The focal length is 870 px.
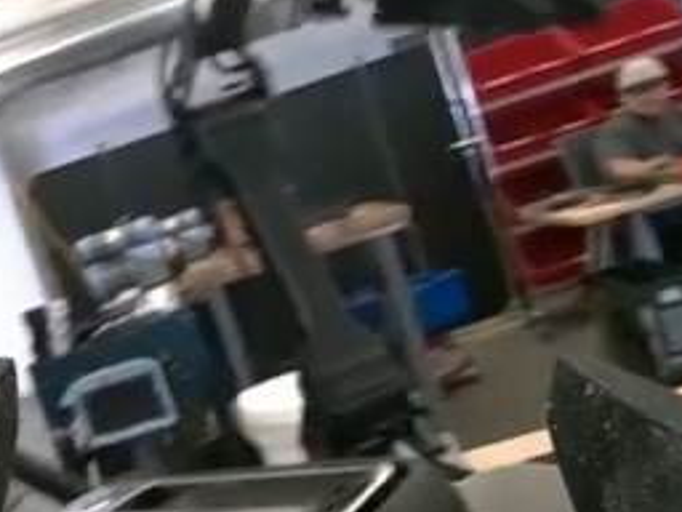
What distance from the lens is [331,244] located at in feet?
9.146

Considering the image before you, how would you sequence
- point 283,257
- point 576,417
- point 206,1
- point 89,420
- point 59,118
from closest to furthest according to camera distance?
point 576,417 → point 206,1 → point 283,257 → point 89,420 → point 59,118

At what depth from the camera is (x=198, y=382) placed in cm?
274.8

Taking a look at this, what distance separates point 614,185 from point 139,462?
6.328ft

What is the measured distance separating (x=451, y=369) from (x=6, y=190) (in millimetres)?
2654

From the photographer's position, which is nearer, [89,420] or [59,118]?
[89,420]

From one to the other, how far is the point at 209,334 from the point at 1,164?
255.3 cm

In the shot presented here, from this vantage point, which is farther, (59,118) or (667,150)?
(59,118)

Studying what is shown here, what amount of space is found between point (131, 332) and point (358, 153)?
200.2cm

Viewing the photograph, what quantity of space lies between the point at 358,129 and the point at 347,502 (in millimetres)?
4123

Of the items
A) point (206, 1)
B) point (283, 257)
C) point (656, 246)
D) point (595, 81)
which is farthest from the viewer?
point (595, 81)

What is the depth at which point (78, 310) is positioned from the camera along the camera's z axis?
2941 millimetres

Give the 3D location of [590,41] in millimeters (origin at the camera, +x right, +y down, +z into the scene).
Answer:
(1158, -1023, 4284)

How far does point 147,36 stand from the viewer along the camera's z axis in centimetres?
479.6

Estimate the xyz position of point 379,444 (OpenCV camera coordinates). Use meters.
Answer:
(0.027, 0.147, 0.687)

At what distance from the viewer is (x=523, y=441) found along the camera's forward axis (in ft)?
2.775

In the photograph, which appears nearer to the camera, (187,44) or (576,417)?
(576,417)

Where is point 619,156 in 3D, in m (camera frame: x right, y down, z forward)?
(0.980, -0.362, 3.272)

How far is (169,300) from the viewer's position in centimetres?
280.3

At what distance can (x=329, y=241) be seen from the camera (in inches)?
110.05

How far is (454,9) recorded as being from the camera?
42.7 centimetres

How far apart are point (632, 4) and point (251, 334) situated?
8.784 feet

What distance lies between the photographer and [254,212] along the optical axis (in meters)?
0.720
